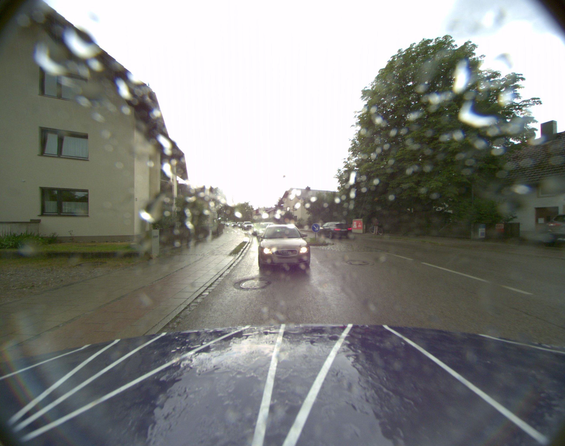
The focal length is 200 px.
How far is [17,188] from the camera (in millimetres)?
9325

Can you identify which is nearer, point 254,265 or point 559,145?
point 254,265

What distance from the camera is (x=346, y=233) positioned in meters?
15.4

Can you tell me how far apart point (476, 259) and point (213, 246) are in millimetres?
12714

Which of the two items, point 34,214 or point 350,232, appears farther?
point 350,232

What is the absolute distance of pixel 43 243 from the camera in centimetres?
853

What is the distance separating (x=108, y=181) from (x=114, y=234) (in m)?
2.84

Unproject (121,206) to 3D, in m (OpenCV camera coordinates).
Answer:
(-8.90, -1.00, 10.90)

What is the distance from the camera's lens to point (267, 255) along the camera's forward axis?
6209 millimetres

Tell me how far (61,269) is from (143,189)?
800cm

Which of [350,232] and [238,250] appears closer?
[238,250]

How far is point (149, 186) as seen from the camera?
48.1 feet

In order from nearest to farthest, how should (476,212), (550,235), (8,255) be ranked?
1. (8,255)
2. (550,235)
3. (476,212)

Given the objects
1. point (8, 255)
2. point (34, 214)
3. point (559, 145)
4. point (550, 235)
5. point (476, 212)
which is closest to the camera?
point (8, 255)

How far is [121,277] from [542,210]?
22.6 metres

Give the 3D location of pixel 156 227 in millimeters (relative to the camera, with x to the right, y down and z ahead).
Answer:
(-8279, 117, 12941)

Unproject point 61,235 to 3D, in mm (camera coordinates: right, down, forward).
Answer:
(-11149, 498, 9963)

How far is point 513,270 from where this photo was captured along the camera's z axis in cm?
605

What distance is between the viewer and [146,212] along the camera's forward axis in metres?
13.9

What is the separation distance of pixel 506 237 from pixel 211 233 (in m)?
21.0

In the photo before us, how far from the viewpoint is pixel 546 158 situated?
13.7 meters

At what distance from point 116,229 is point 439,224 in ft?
67.5

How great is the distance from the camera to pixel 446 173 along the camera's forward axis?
483 inches
